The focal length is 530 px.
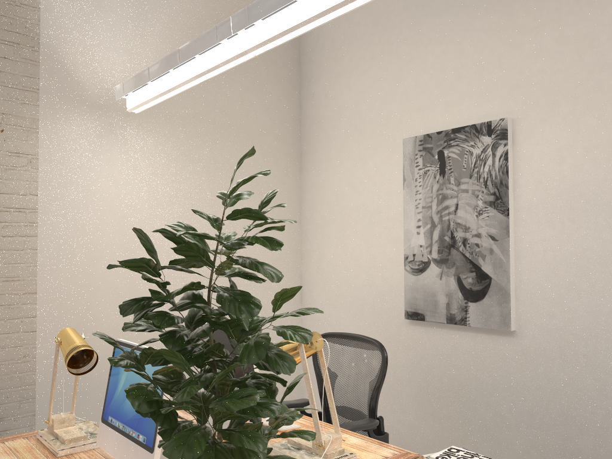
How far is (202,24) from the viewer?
148 inches

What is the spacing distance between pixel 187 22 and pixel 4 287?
2.10 metres

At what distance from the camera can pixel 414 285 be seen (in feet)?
11.2

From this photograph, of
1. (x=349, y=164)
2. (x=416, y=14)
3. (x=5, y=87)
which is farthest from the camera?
(x=349, y=164)

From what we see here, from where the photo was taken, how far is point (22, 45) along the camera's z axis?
9.77ft

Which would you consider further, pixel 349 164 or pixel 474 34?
pixel 349 164

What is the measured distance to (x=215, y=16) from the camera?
12.6 feet

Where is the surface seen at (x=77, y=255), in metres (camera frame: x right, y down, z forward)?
(-1.36, 0.11, 3.14)

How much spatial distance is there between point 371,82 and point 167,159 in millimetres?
1526

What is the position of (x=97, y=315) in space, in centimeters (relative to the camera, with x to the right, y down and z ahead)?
(-127, 47, 321)

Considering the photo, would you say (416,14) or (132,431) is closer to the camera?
(132,431)

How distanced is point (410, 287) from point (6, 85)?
265cm

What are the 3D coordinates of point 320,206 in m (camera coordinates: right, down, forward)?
(0.11, -0.24, 4.15)

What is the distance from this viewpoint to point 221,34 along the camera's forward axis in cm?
217

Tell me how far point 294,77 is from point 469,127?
1.72m

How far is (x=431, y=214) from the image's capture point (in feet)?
10.9

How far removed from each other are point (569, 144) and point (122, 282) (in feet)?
8.83

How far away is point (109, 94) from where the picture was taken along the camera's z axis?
3297mm

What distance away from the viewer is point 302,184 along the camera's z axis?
4.31 metres

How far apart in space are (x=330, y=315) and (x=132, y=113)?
2.01m

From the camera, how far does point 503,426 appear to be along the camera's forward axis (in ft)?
9.78

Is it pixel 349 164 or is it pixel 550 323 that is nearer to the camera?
pixel 550 323

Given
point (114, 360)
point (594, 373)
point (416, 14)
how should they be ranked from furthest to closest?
point (416, 14) > point (594, 373) > point (114, 360)
